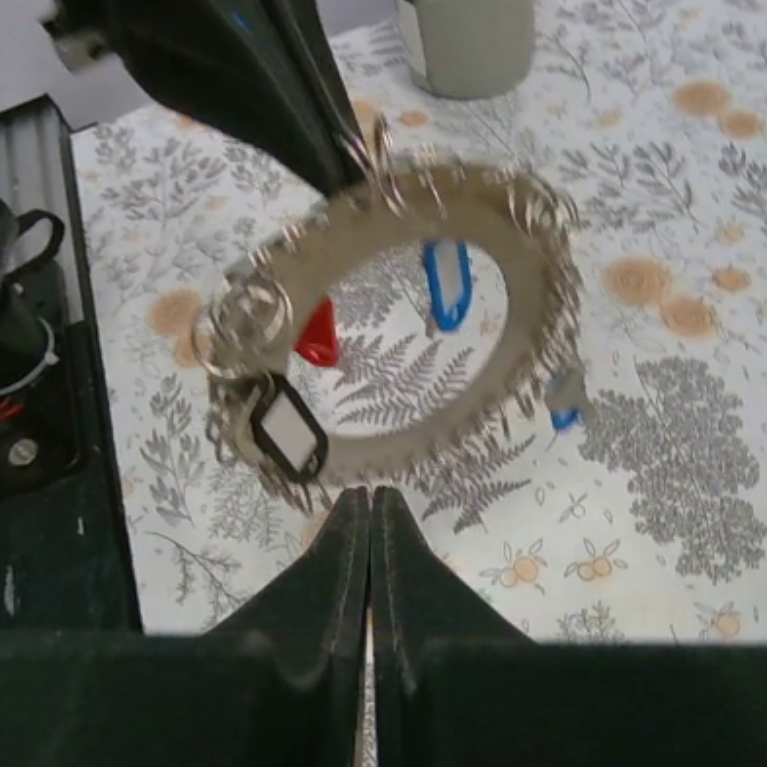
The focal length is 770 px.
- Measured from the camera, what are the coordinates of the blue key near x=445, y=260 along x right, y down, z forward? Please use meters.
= (0.021, -0.047, 0.247)
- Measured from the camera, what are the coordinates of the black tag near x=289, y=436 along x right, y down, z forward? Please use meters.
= (-0.029, 0.010, 0.250)
